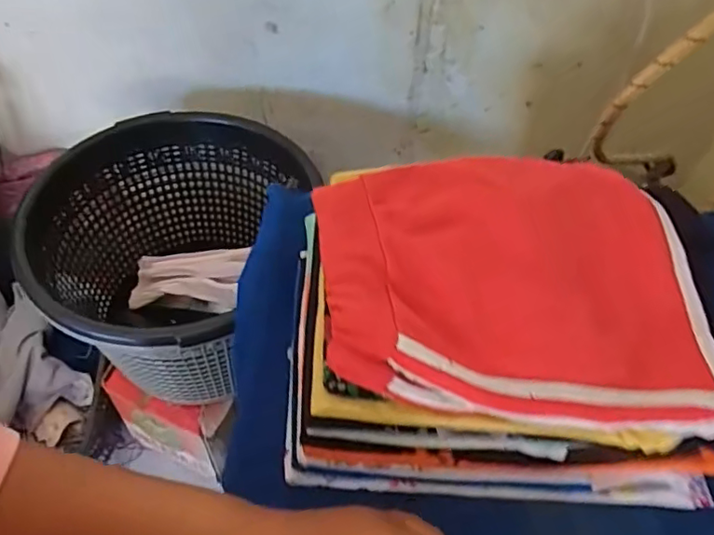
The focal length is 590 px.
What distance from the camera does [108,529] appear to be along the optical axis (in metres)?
0.321

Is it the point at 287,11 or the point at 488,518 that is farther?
the point at 287,11

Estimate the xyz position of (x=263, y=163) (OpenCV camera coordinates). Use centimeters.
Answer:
(-17.8, -19.7, 109.7)

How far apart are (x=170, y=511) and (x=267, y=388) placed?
8.33 inches

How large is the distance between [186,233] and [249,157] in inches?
9.62

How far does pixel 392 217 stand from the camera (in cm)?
44.4

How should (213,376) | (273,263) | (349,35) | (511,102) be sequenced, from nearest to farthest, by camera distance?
(273,263) < (213,376) < (349,35) < (511,102)

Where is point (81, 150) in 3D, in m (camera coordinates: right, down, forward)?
(-0.491, -0.208, 1.006)

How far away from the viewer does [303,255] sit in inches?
22.85

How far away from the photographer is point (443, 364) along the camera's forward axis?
376 mm

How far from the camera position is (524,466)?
0.457m

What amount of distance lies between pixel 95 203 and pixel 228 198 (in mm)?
256

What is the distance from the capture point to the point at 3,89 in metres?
1.260

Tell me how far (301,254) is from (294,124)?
30.87 inches

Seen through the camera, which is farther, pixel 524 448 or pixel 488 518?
pixel 488 518

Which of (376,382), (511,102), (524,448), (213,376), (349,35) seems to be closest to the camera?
(376,382)

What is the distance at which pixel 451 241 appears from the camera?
0.435 metres

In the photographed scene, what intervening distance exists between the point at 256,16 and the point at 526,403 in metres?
0.967

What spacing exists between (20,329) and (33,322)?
0.030 metres

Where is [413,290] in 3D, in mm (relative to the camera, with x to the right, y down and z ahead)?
(38, 16, 412)

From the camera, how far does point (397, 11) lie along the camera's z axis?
42.06 inches

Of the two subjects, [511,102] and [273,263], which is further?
[511,102]

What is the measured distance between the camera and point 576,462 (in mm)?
449
